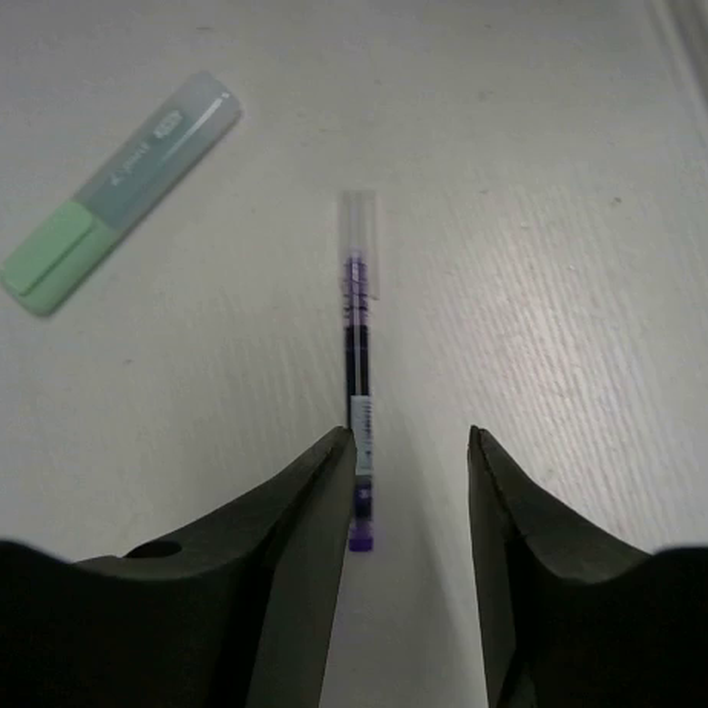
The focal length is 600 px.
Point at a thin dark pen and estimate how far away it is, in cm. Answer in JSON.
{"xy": [359, 382], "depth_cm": 23.3}
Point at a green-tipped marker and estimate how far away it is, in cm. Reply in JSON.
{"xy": [114, 192], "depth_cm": 23.3}
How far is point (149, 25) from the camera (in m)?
0.25
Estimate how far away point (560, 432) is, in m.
0.23
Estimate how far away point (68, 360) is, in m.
0.24
